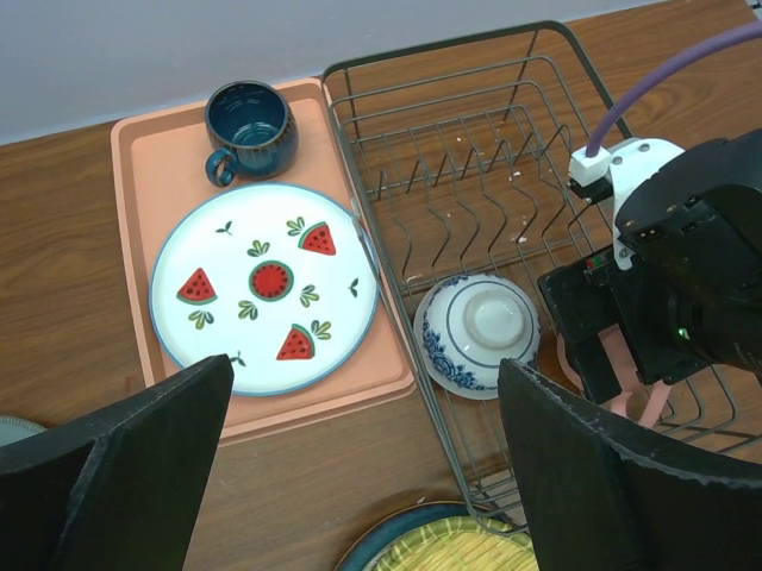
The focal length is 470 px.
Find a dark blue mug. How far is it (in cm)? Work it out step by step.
Pixel: (248, 119)
Endpoints: (250, 81), (252, 176)
Size in pixels = √((252 − 250)² + (176 − 81)²) = 95 px
Real size ≈ 9.0 cm
Depth = focal length × real size / size in pixels = 470 × 9.0 / 95 = 44.5 cm
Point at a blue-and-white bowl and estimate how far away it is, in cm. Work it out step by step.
Pixel: (479, 334)
Endpoints: (477, 275), (477, 399)
Size in pixels = 399 − 275 = 124 px
Real size ≈ 10.7 cm
Depth = focal length × real size / size in pixels = 470 × 10.7 / 124 = 40.6 cm
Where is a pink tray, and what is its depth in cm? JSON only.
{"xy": [155, 155], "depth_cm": 47.8}
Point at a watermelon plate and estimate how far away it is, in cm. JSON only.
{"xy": [264, 286], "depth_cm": 43.3}
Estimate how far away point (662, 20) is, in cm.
61.3
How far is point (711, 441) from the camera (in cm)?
44.0
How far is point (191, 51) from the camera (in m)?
0.467
